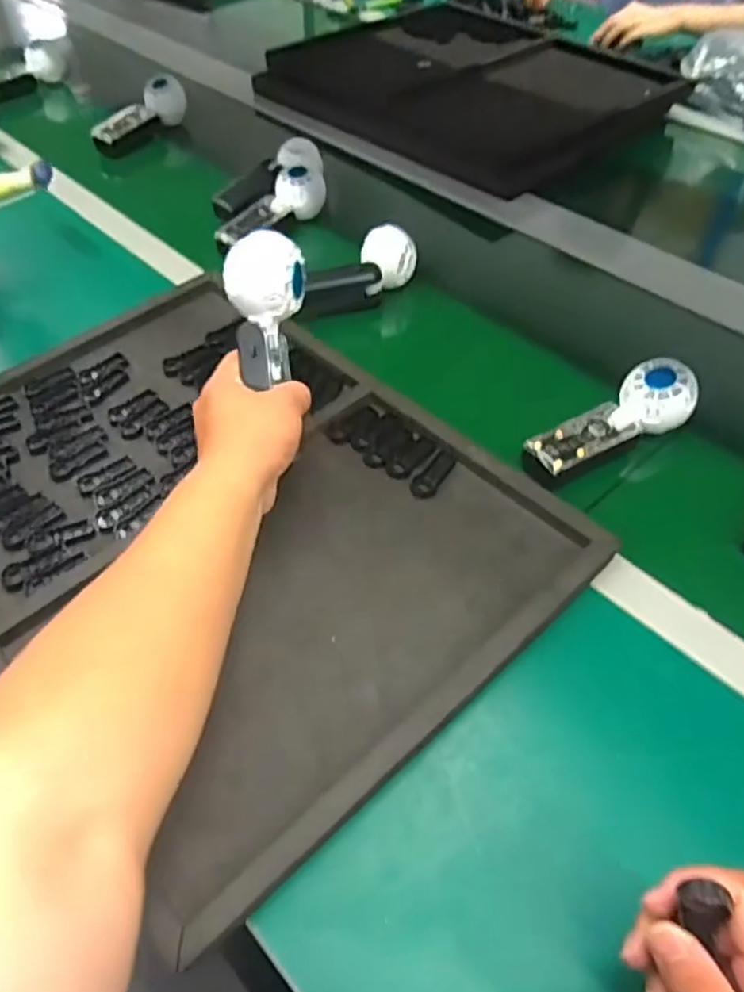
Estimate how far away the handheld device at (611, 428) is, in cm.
58.2
